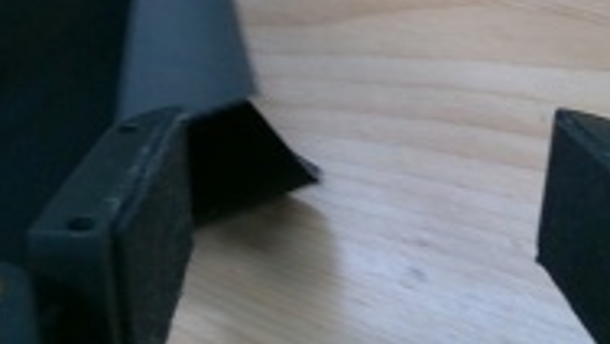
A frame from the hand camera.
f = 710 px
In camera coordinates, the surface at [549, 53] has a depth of 19 centimeters.
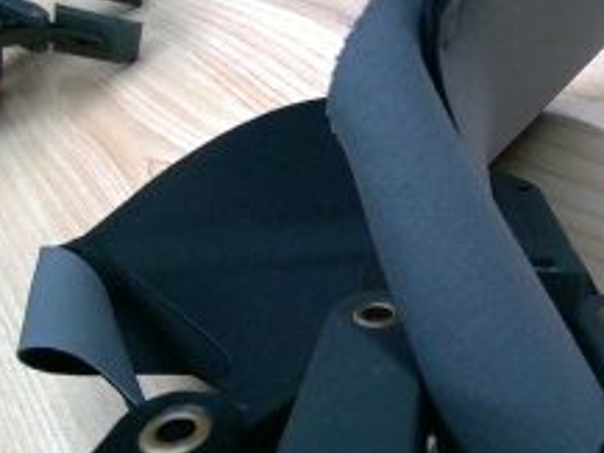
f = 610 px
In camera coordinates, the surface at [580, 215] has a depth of 17 centimeters.
